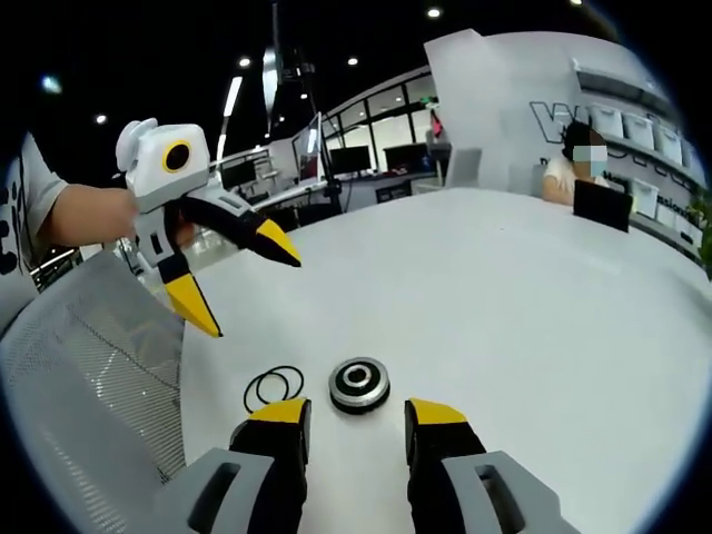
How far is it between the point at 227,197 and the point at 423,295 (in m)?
0.233

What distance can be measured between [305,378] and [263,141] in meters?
5.194

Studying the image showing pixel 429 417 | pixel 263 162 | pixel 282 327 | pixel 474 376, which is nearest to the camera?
pixel 429 417

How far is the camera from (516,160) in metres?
1.627

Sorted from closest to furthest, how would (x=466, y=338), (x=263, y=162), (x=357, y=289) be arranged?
(x=466, y=338), (x=357, y=289), (x=263, y=162)

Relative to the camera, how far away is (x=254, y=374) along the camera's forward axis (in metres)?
0.189

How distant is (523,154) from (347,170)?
1.833m

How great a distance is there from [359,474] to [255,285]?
0.331 m

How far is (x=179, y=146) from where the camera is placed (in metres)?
0.122

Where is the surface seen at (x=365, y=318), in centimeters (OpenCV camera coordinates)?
(0.7, 3.7, 24.3)

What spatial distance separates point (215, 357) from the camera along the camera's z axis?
214 millimetres

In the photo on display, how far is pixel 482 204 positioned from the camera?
64.6 centimetres

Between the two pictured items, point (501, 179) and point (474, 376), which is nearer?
point (474, 376)

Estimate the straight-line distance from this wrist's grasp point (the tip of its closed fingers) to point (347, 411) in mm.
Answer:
33

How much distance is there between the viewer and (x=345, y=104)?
10.088 feet

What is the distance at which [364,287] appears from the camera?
302 millimetres

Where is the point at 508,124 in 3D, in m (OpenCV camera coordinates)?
(1.422, -1.501, 1.495)

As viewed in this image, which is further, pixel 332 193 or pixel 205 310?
pixel 332 193

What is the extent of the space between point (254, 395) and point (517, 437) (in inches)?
7.91

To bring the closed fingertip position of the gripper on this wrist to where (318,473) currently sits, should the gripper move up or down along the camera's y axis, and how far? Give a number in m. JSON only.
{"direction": "down", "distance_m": 0.054}

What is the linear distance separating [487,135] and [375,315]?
7.942 ft

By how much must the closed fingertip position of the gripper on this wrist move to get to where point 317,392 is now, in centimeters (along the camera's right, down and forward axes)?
(-3.6, 2.3, 4.2)

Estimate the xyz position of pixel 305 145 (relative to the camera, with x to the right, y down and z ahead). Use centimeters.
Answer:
(-20.3, -53.0, 77.7)

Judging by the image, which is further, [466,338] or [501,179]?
[501,179]

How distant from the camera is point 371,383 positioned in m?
0.146

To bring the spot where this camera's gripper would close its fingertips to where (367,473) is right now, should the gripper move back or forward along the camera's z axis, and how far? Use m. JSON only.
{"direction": "back", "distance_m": 0.021}

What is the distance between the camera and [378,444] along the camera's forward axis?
12.2 centimetres
